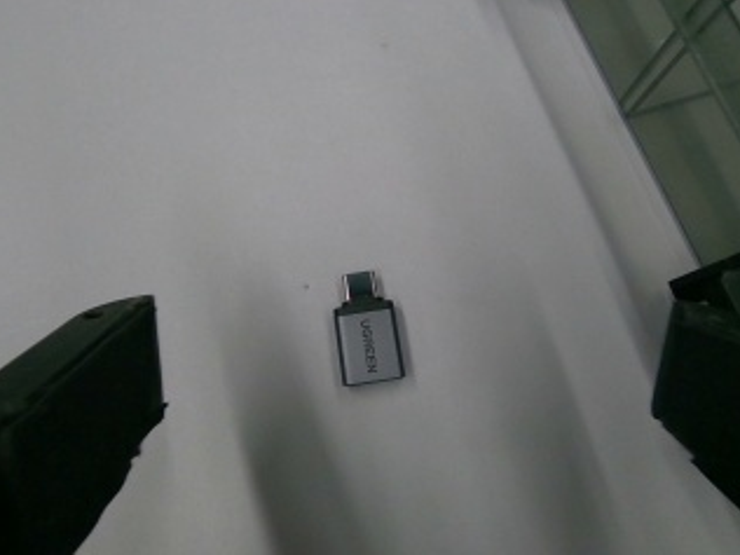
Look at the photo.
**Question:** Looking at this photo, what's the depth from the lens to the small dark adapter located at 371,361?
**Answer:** 11.7 cm

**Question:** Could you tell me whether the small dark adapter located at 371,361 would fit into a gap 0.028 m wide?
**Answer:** Yes

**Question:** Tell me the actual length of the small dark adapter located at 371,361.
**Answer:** 2.6 cm

